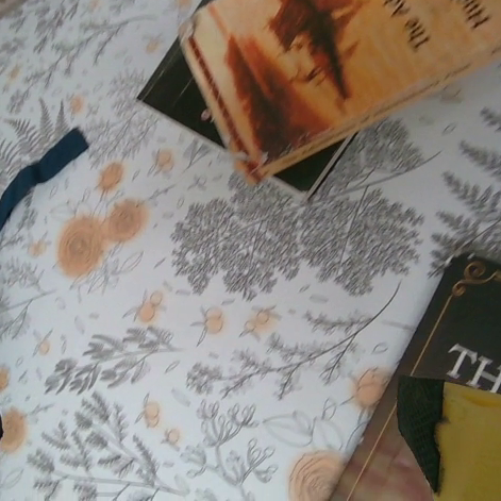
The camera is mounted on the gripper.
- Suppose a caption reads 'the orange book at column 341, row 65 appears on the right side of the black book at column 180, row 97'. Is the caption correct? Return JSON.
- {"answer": "yes"}
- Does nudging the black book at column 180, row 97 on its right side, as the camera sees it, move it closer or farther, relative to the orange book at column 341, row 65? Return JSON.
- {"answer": "farther"}
